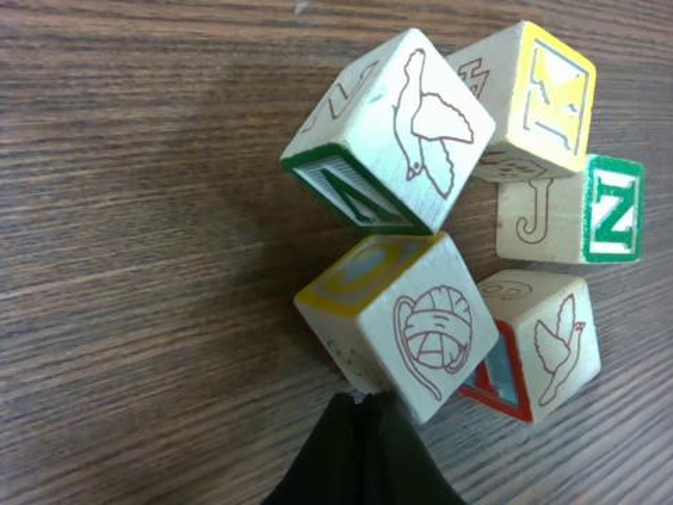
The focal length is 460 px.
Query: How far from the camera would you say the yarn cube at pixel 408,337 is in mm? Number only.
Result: 90
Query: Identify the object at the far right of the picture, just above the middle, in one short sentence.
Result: It is a toy block with a green-bordered letter N on one side.
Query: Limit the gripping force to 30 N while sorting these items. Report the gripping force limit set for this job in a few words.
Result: 30 N
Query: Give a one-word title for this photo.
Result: Blocks
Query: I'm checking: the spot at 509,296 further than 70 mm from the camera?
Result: yes
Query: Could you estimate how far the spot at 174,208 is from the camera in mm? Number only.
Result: 97
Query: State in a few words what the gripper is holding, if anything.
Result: Nothing is held
